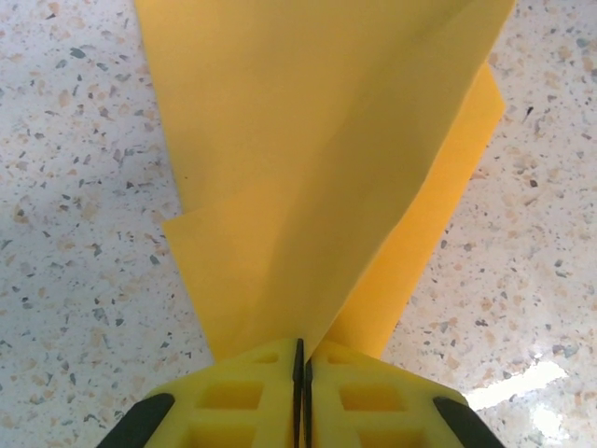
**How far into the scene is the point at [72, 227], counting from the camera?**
4.1 in

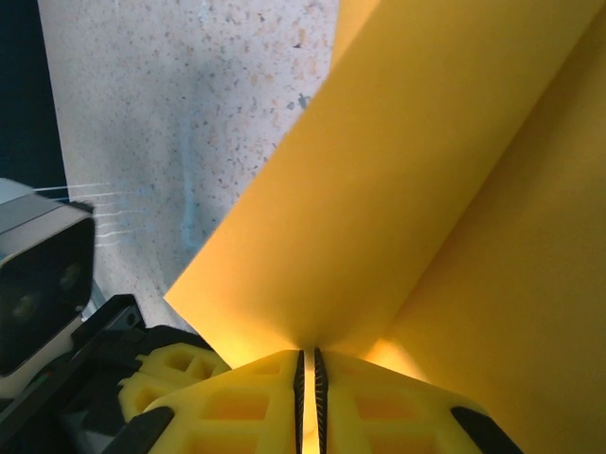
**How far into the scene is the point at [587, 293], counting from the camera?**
2.5 in

